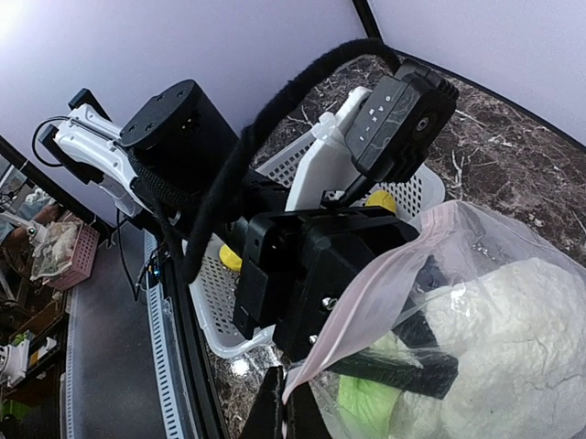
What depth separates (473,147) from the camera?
45.4 centimetres

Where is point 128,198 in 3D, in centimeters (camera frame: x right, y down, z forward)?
(-28.7, -4.1, 52.9)

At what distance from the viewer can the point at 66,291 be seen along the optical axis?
2.839 ft

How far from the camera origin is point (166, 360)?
1.667ft

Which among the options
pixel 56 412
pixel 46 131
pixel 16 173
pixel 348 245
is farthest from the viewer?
pixel 16 173

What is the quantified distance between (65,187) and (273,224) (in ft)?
2.939

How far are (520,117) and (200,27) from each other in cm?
72.4

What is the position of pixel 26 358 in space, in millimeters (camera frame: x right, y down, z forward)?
(-868, 466, 732)

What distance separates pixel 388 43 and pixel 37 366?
1.455 meters

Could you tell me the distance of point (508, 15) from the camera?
0.349 metres

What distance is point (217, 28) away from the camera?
2.182ft

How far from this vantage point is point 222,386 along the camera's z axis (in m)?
0.432

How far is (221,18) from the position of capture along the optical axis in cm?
65.1

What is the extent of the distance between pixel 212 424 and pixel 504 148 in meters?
0.637

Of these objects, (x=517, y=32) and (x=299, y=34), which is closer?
(x=517, y=32)

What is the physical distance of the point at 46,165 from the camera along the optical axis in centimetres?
68.4

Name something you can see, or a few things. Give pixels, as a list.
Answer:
- pinkish zipper (385, 293)
- white-green cauliflower (513, 347)

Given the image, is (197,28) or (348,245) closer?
(348,245)
